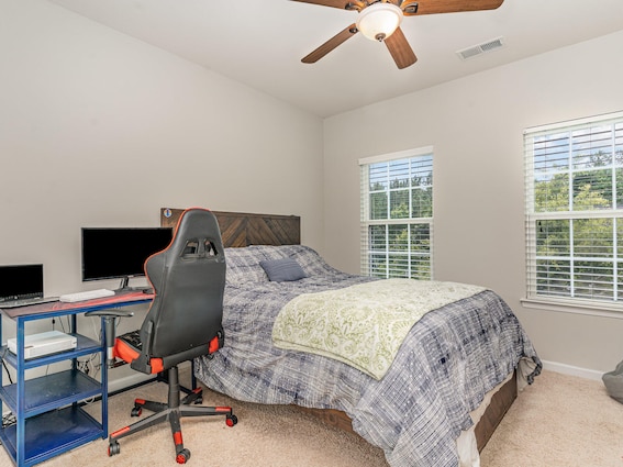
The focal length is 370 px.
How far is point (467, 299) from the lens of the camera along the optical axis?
2297mm

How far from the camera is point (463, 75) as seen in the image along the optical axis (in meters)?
3.62

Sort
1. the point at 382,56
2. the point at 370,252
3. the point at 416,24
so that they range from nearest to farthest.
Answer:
1. the point at 416,24
2. the point at 382,56
3. the point at 370,252

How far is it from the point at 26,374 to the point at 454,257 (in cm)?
366

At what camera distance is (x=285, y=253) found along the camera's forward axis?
11.9ft

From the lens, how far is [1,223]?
2.25 meters

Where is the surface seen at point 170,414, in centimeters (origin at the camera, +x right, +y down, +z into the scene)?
(-80, 104, 208)

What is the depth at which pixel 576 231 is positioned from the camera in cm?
315

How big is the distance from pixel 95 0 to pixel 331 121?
2.92m

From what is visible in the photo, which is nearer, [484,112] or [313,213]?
[484,112]

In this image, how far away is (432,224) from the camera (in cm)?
393

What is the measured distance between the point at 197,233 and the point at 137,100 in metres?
1.67

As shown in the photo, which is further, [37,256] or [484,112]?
[484,112]

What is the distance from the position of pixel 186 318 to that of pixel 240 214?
1895 millimetres

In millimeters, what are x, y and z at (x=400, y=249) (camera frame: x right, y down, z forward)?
(1027, 190, 4230)

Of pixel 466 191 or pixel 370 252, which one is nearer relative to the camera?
pixel 466 191

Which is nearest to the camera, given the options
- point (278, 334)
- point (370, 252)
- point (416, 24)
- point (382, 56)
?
point (278, 334)

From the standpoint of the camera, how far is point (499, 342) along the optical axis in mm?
2235

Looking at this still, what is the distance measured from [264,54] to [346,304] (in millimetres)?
2357

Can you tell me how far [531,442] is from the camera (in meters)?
2.08

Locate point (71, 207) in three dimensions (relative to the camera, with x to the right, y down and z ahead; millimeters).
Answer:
(-1686, -185, 2557)

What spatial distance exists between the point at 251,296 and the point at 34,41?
7.25 ft

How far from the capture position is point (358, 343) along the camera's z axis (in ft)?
5.87
